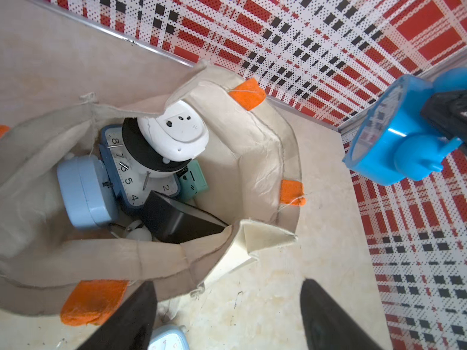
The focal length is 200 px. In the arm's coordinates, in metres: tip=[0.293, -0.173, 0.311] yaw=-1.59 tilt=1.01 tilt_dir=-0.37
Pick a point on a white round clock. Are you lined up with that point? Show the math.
White round clock: pixel (174, 137)
Where the gripper would land, going straight down: (175, 287)
Gap right in the picture ~ -0.007 m
Gap up in the picture ~ 0.175 m
Picture right, in the arm's axes = (cos(yaw), sin(yaw)) = (cos(-1.59), sin(-1.59)) = (-0.019, -1.000)
Picture up, in the arm's axes = (-sin(yaw), cos(yaw)) = (1.000, -0.019)
Move = gap right * picture right + gap up * picture up = -0.007 * (-0.019, -1.000) + 0.175 * (1.000, -0.019) = (0.175, 0.004) m
Target = tip + move = (0.293, -0.173) + (0.175, 0.004) = (0.468, -0.169) m
Length of the move = sqrt(0.175**2 + 0.004**2) = 0.175 m
Lined up (within 0.02 m)? 0.175 >= 0.02, so no
